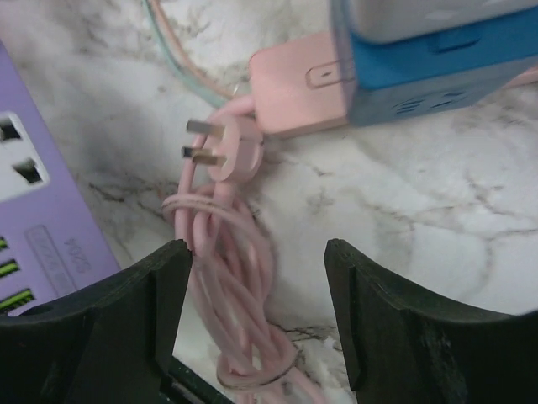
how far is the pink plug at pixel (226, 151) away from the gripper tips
5.3 cm
